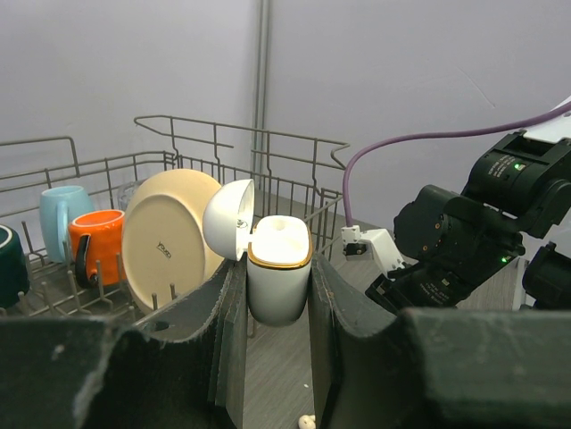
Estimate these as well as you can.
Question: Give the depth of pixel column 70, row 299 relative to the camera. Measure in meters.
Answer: Roughly 0.470 m.

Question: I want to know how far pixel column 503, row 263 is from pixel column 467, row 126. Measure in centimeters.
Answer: Estimated: 49.1 cm.

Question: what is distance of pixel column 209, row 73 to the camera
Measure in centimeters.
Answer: The depth is 83.9 cm.

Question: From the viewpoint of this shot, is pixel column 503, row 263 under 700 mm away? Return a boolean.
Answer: True

